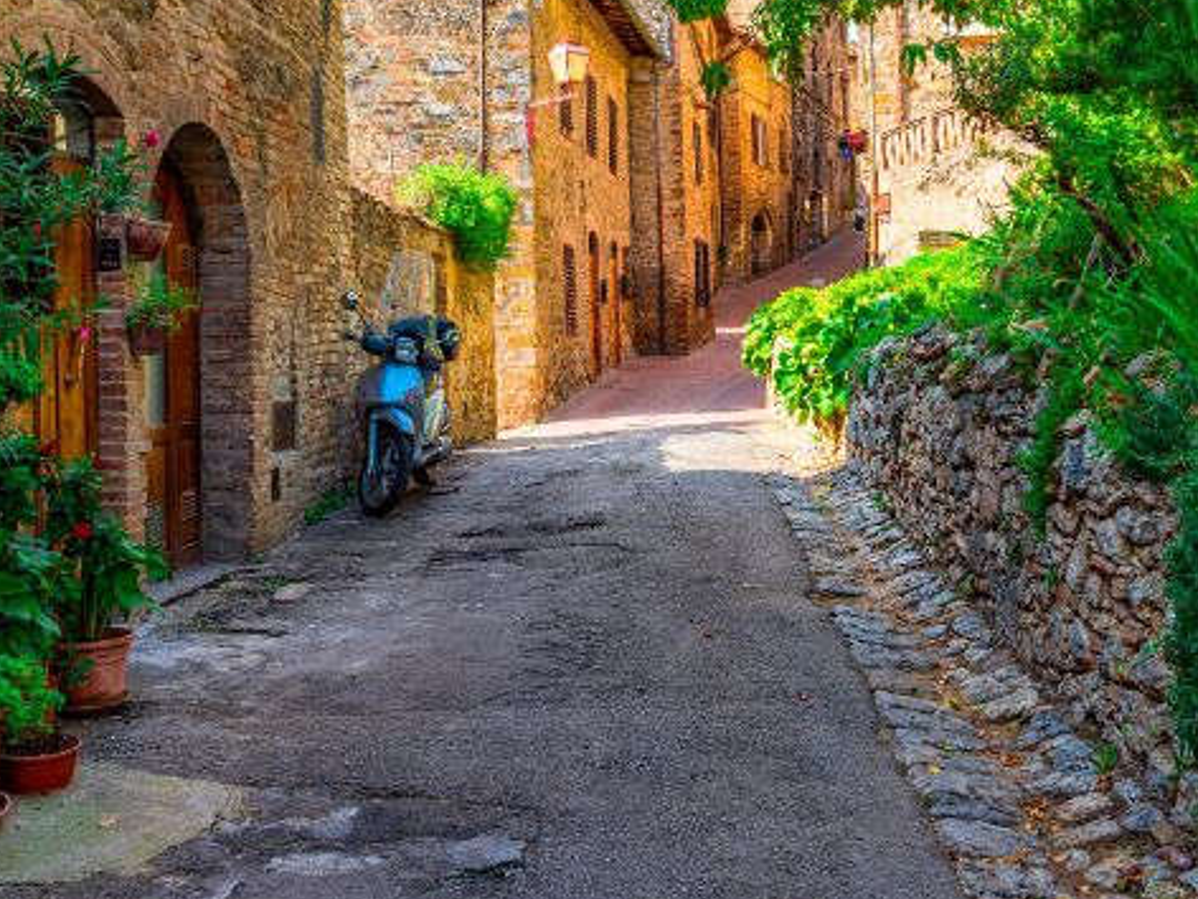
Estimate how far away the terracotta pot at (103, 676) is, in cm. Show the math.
Edge pixels: (108, 629), (108, 711)
Real size ≈ 27.2 cm
Apparent size = 711 - 629 = 82 px
Focal length ≈ 1440 px
Distance = focal length · real size / apparent size = 1440 · 27.2 / 82 = 477.7 cm
